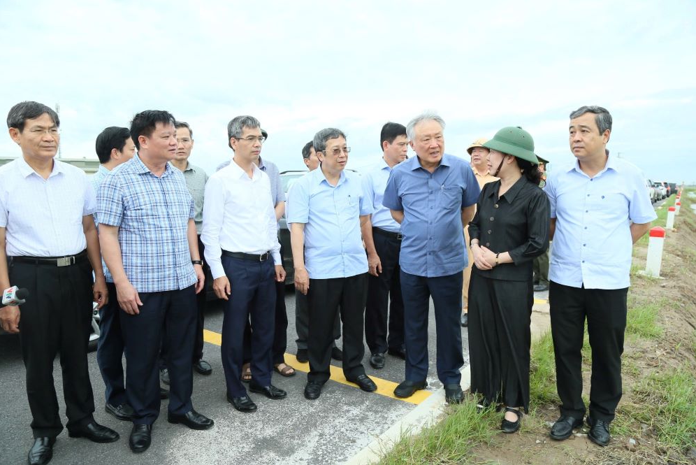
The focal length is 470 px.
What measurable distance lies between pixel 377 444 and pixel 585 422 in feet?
4.56

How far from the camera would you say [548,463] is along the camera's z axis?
8.64 feet

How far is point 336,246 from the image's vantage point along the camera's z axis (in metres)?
3.55

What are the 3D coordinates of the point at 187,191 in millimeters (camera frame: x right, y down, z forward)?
(-1043, -268, 3080)

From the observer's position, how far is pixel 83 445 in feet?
9.37

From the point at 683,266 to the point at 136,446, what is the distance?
9.88 m

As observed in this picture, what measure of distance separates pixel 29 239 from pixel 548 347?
12.9 feet

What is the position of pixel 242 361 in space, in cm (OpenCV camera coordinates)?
(-76, 92, 340)

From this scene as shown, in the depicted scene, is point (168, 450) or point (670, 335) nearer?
point (168, 450)

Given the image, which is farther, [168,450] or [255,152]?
[255,152]

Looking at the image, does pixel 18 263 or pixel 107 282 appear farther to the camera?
pixel 107 282

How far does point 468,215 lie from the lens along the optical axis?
12.0 ft

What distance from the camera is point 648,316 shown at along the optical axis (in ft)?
16.7

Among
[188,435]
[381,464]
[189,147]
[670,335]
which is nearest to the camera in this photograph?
[381,464]

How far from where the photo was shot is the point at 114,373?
328 centimetres

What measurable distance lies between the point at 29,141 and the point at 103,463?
1845 millimetres

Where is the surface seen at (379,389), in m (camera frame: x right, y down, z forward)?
(0.25, 1.22, 3.67)

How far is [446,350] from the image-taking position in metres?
3.42

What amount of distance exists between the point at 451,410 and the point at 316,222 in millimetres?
1609

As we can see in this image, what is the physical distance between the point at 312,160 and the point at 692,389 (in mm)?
4211

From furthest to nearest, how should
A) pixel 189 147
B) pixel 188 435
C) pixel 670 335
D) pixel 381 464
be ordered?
pixel 670 335 > pixel 189 147 > pixel 188 435 > pixel 381 464

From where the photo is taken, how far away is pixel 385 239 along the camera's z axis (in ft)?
14.2

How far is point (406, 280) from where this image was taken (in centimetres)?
352
